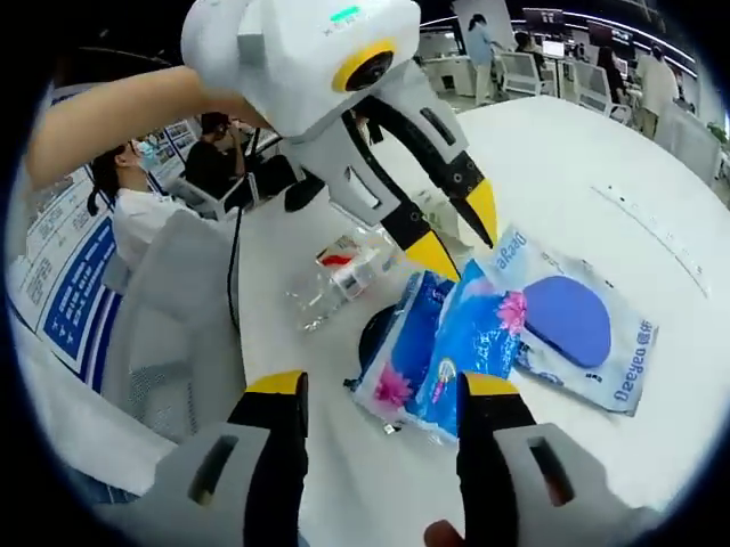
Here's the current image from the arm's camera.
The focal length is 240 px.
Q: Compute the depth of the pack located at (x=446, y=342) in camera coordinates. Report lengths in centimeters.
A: Approx. 16.2 centimeters
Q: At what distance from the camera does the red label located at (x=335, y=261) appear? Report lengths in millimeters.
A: Approx. 232 millimeters
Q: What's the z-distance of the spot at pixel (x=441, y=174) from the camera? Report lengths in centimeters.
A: Approx. 12.6 centimeters
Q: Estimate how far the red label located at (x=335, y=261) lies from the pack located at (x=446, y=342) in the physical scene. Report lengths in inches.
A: Approx. 5.1 inches
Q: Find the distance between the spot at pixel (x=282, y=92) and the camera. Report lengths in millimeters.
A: Approx. 63 millimeters
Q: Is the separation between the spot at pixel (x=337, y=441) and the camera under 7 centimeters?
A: No
